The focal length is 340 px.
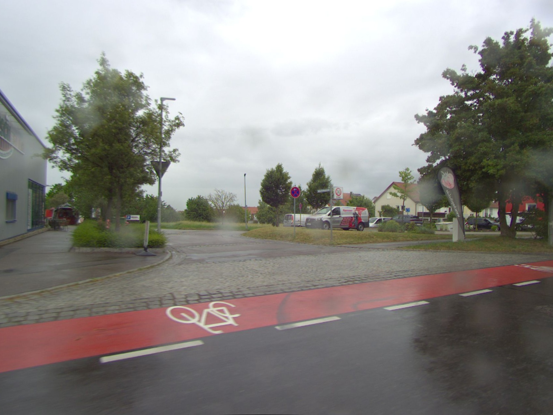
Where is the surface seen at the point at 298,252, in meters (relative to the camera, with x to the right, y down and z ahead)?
(0.76, 1.55, 12.07)

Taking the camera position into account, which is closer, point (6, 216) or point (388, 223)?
point (6, 216)

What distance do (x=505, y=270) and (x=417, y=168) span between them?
957 cm

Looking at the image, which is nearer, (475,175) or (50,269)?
(50,269)

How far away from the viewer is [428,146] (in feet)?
54.4

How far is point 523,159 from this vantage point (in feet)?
43.2

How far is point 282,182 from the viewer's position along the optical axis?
29.1 metres

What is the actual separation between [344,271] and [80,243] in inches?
360

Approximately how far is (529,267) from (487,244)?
4.79m

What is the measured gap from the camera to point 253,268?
8526 mm

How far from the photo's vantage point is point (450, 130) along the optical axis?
53.7 ft

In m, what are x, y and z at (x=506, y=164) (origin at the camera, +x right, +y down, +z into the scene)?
(9.05, -1.64, 13.81)

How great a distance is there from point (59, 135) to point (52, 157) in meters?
1.43

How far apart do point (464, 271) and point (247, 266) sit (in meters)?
5.38

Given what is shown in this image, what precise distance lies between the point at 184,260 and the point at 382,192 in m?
70.9

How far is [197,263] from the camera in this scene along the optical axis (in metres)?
9.33

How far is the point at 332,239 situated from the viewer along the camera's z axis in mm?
16647

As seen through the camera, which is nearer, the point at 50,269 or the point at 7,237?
the point at 50,269

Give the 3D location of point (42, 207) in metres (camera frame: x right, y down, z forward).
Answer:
(-18.17, -0.02, 25.67)

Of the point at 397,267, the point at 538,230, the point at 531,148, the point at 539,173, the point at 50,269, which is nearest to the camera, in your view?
the point at 50,269

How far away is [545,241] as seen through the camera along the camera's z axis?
14783 millimetres

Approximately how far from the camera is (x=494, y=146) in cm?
1453

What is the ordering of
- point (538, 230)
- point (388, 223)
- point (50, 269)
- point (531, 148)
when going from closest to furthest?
point (50, 269) → point (531, 148) → point (538, 230) → point (388, 223)
